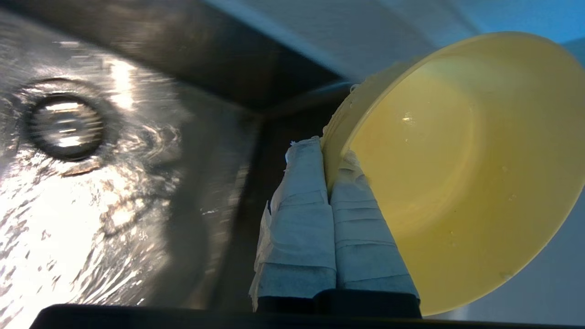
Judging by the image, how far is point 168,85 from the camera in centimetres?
41.8

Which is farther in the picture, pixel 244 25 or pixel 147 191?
pixel 147 191

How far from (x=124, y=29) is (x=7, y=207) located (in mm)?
246

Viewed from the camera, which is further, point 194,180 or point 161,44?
point 194,180

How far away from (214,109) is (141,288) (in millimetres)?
274

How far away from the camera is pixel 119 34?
331mm

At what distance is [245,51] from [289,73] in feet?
0.177

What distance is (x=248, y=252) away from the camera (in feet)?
1.383

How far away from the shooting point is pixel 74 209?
14.46 inches

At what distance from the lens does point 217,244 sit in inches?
17.85

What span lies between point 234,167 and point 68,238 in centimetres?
23.1

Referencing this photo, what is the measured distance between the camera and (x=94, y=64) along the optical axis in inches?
14.78

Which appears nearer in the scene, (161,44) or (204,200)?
(161,44)

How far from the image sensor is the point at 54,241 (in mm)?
357

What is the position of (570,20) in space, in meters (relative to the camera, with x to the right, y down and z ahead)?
(0.280, -0.147, 0.297)

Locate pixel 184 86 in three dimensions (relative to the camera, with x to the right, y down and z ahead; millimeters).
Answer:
(-160, -114, 426)

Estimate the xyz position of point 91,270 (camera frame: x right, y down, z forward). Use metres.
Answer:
(-0.261, 0.135, 0.374)

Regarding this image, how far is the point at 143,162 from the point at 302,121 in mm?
227

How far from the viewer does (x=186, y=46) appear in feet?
1.061

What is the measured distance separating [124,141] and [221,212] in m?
0.168

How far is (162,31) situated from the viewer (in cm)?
30.4
